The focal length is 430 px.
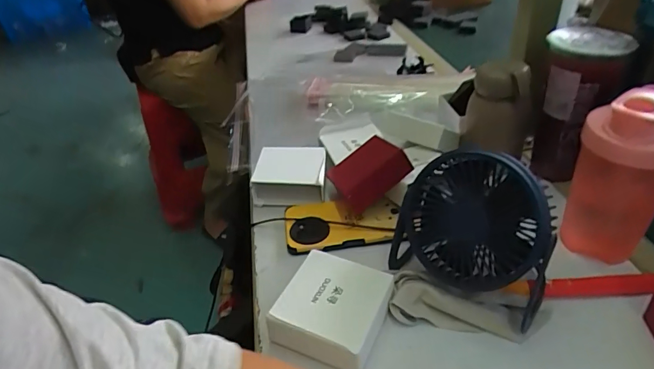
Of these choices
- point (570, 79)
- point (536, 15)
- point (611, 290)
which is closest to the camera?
point (611, 290)

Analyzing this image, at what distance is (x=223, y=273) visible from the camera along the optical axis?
826mm

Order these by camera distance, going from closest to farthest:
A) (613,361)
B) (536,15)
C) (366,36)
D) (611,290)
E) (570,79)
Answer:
(613,361) < (611,290) < (570,79) < (536,15) < (366,36)

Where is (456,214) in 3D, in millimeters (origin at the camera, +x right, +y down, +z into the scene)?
(126, 29, 416)

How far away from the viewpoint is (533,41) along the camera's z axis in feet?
2.002

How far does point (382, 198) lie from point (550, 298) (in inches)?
8.48

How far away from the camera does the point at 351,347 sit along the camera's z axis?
358mm

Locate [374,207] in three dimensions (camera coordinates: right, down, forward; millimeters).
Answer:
(60, 29, 543)

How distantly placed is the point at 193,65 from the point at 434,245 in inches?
44.98

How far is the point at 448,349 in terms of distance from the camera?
0.390m

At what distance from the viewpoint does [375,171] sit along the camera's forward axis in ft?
1.670

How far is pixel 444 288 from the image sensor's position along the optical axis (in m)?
0.425

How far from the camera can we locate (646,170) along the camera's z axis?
1.270ft

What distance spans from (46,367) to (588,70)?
1.898ft

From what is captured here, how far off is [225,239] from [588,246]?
1420 mm

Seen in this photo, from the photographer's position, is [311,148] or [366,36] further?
[366,36]

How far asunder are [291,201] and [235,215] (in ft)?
3.468

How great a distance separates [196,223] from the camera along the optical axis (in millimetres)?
1713

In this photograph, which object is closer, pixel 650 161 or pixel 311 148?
pixel 650 161

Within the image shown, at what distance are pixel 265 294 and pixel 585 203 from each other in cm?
34.9

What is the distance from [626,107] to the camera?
378 mm

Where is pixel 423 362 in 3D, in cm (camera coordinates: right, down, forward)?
(8.6, 15.9, 38.2)
